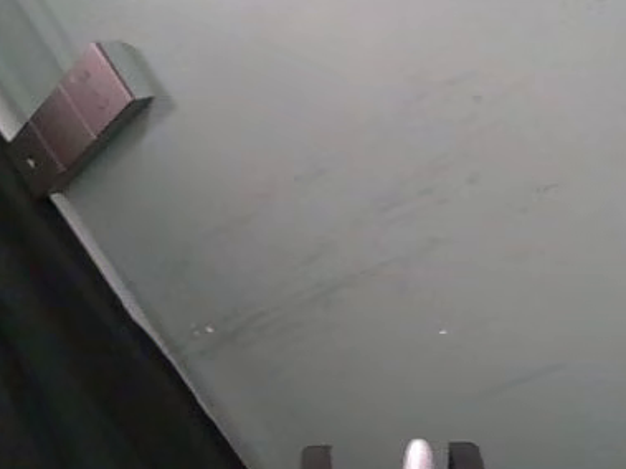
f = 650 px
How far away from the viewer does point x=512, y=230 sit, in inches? 26.7
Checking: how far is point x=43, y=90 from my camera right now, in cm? 92.0
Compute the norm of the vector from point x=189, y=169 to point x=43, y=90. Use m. 0.253
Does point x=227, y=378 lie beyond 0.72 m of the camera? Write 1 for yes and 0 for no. 1
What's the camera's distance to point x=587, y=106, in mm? 606
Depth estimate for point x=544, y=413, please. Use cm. 73.2
